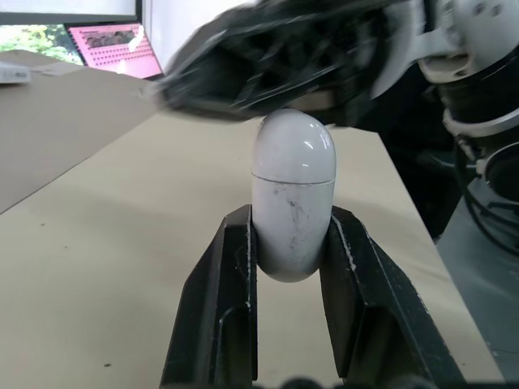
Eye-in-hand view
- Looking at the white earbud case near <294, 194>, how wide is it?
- About 0.8 inches across.
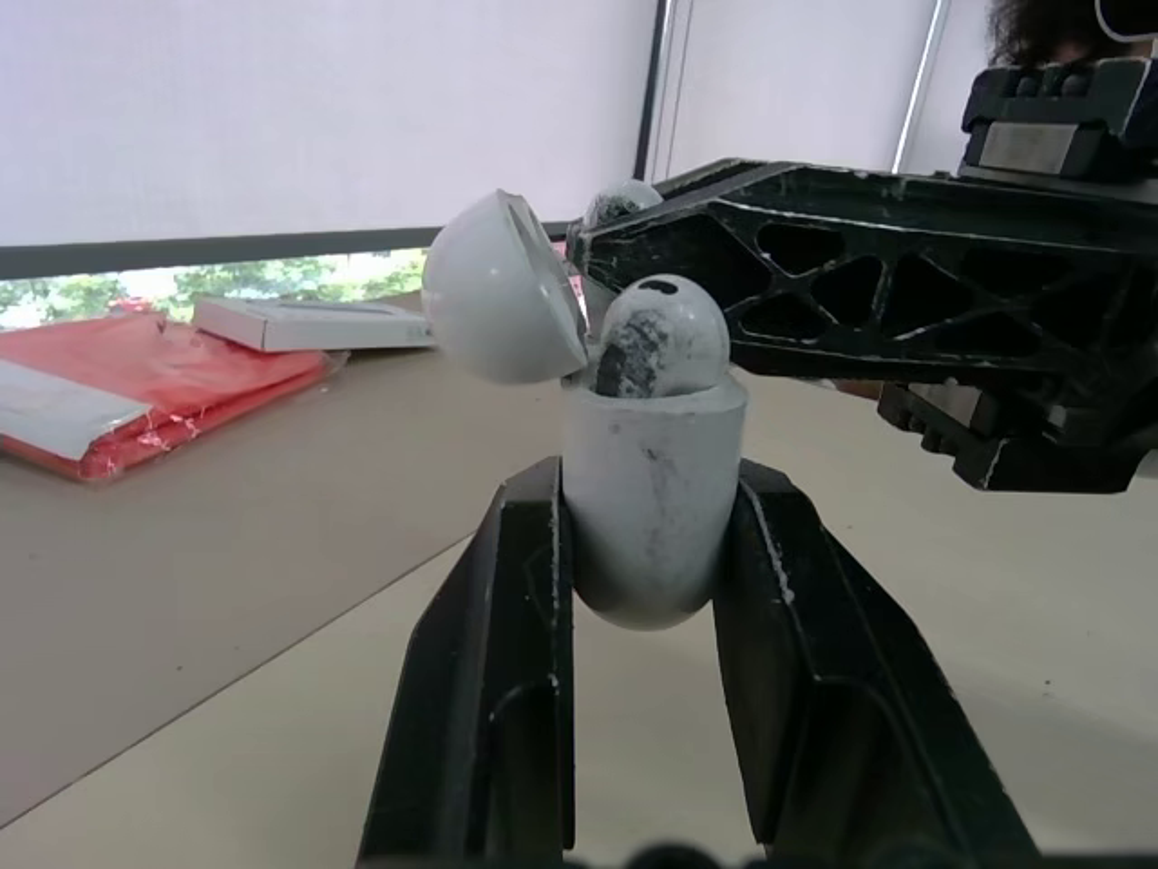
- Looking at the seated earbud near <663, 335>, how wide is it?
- About 0.5 inches across.
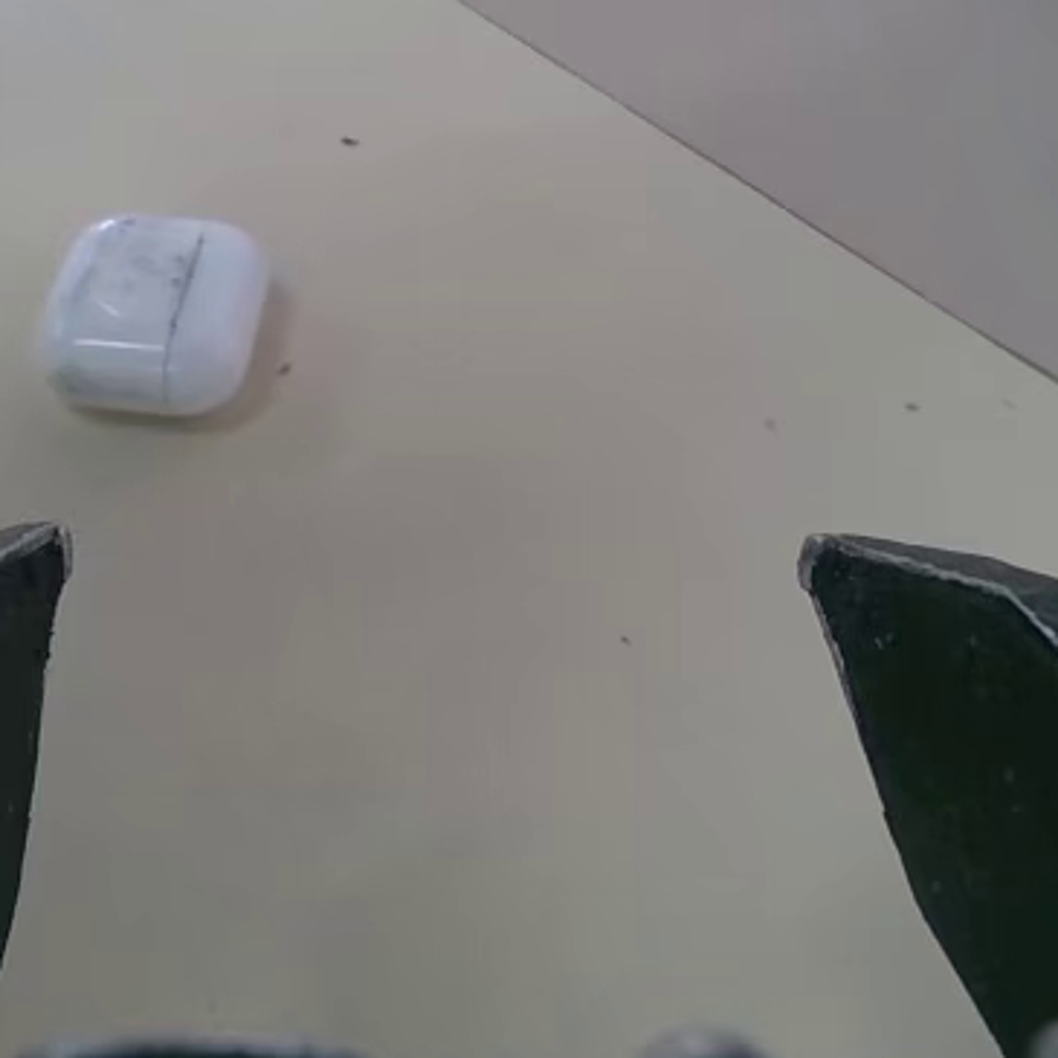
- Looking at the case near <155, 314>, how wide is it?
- About 1.6 inches across.
